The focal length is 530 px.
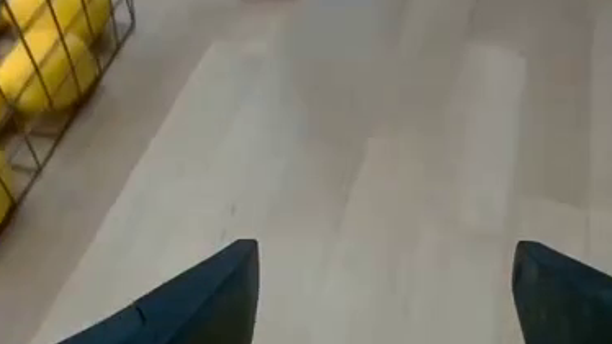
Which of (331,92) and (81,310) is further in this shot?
(331,92)

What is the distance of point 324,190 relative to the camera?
0.32 metres

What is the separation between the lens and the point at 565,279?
86 mm

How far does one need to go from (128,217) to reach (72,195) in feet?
0.13

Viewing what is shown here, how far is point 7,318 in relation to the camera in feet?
0.93

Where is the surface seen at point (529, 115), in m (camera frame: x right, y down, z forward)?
(0.150, -0.038, 0.351)

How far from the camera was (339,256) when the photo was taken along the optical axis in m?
0.30

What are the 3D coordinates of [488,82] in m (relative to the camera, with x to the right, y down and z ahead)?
(0.129, -0.063, 0.370)

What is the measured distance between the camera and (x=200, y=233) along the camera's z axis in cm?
31.0

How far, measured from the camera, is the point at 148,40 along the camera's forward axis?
16.04 inches

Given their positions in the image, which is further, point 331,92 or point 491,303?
point 331,92

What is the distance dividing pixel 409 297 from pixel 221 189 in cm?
13.0

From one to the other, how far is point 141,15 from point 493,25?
276 millimetres

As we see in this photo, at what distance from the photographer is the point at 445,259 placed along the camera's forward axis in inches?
11.61

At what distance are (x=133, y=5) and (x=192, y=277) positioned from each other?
394 millimetres

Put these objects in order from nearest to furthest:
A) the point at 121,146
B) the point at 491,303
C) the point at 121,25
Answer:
1. the point at 491,303
2. the point at 121,146
3. the point at 121,25

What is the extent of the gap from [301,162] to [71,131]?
0.517 feet

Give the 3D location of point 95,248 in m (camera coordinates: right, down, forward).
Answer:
(-0.120, 0.044, 0.306)

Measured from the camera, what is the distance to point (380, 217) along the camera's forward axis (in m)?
0.31

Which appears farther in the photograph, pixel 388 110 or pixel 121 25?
pixel 121 25

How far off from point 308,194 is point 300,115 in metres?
0.06

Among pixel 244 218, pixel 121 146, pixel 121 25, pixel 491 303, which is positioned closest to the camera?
pixel 491 303

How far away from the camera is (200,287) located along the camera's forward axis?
0.270 feet
